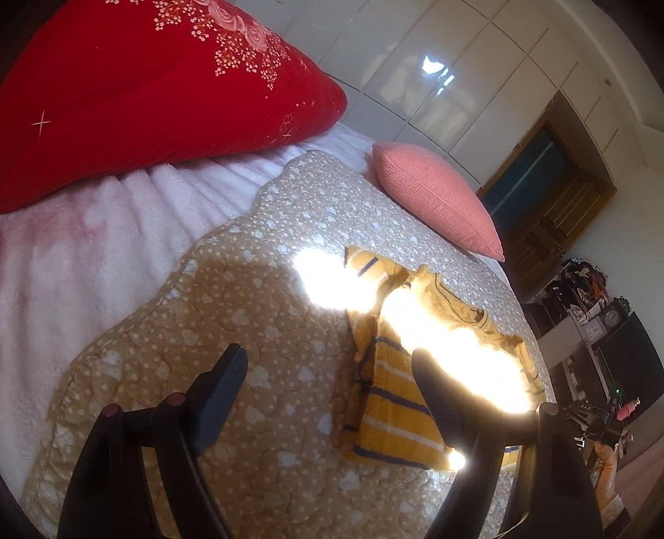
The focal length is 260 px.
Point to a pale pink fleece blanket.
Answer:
(83,248)

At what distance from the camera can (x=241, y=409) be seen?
0.432 ft

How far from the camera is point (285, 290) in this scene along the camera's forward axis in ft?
0.71

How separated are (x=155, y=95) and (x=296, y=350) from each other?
0.25 m

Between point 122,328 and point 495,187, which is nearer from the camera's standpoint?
point 122,328

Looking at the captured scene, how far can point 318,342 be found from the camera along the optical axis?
0.655ft

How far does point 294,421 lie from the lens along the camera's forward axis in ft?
0.47

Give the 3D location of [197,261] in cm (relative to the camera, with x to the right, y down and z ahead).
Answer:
(-10.4, -1.2, 18.1)

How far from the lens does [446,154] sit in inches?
68.87

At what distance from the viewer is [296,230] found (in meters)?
0.29

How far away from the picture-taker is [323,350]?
197 millimetres

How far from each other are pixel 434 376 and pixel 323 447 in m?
0.10

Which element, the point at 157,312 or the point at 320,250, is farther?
the point at 320,250

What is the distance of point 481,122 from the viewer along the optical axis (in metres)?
1.50

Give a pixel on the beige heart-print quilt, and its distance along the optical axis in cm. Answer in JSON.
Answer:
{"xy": [257, 298], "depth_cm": 19.5}

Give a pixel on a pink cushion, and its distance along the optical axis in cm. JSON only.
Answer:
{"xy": [436, 195], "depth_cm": 51.2}

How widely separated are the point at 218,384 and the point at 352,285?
0.668ft

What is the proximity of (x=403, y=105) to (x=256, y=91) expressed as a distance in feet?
6.17

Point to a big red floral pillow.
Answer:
(145, 95)

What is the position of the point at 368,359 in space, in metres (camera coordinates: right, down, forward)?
(0.032, 0.068, 0.203)

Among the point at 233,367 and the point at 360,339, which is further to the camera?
the point at 360,339
